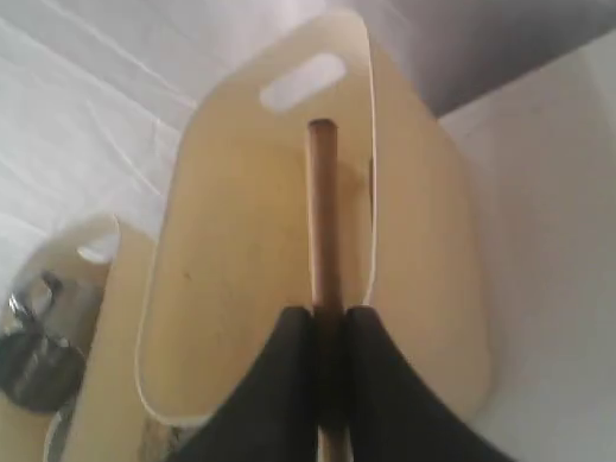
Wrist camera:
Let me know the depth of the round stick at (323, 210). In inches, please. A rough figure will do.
The round stick at (323, 210) is at a depth of 4 inches.

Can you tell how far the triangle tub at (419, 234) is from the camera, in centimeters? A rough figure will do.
The triangle tub at (419, 234) appears at a camera distance of 32 centimeters.

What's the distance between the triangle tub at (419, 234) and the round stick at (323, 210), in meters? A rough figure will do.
The real-world distance between the triangle tub at (419, 234) and the round stick at (323, 210) is approximately 0.21 meters.

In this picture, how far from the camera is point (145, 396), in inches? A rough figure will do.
From where the picture was taken, point (145, 396) is about 13 inches away.

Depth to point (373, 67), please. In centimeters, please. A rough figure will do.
The distance between the lens and point (373, 67) is 32 centimeters.

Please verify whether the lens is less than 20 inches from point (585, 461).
Yes

